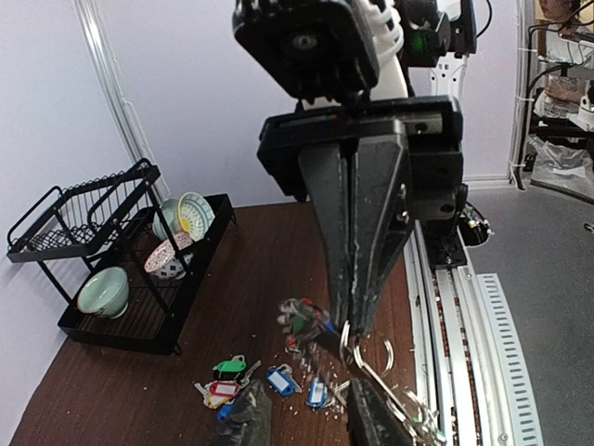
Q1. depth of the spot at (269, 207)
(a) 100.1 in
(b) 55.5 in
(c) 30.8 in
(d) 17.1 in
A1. (c) 30.8 in

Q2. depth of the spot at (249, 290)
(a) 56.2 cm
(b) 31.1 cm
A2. (a) 56.2 cm

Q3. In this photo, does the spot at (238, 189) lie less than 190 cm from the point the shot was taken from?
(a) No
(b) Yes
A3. (b) Yes

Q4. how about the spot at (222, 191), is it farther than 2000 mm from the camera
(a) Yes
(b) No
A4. (b) No

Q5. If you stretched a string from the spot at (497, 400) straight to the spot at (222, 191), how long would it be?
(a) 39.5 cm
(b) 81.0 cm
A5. (b) 81.0 cm

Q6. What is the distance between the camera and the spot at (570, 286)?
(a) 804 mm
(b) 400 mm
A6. (b) 400 mm

